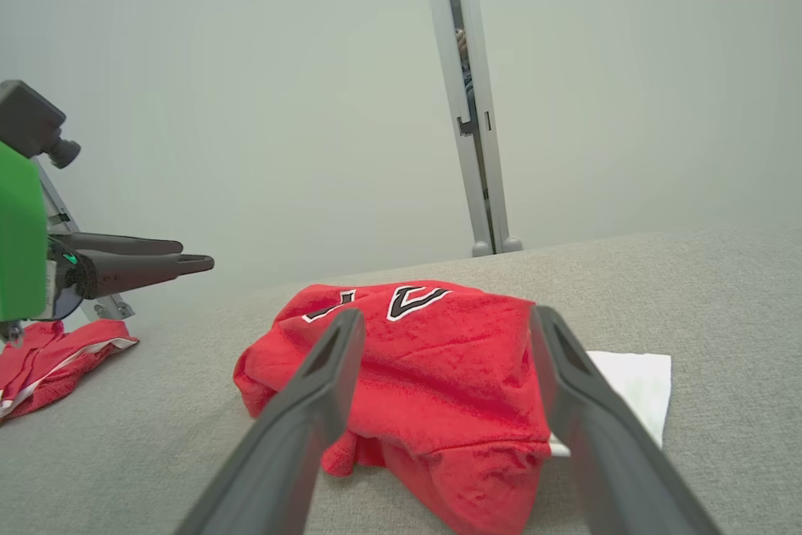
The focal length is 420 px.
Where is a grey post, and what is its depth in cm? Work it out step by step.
Location: (474, 152)
Edges: (451, 120), (494, 112)
Span in pixels = √((494 − 451)² + (120 − 112)²) = 44 px
Actual span ≈ 8.4 cm
Distance from the camera = focal length × actual span / span in pixels = 420 × 8.4 / 44 = 80.2 cm
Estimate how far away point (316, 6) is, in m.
0.75
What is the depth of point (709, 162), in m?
0.79
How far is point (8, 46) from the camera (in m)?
0.83
